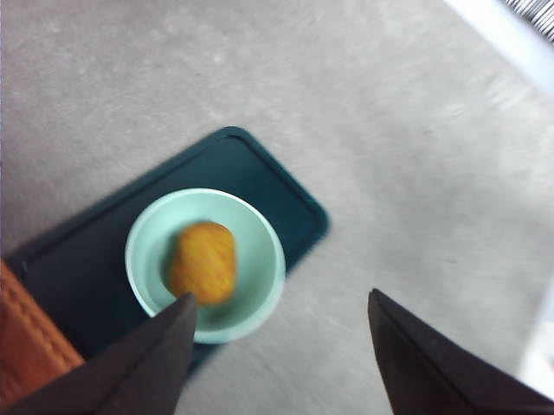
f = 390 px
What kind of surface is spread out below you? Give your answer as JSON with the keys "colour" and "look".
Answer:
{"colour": "grey", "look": "flat and slightly mottled, like concrete or a plain tabletop"}
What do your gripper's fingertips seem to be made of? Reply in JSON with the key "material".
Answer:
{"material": "dark plastic or rubber"}
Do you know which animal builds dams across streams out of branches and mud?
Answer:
Beavers build dams out of branches and mud.
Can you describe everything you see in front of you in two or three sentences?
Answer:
A dark tray with rounded corners lies on a grey surface, and a pale green bowl with a lumpy orange-brown item inside sits on it. Part of a reddish-brown object shows at the left edge, and the dark tips of my gripper reach in from the bottom. The picture is somewhat blurry.
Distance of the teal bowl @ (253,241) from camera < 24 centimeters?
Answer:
Nope.
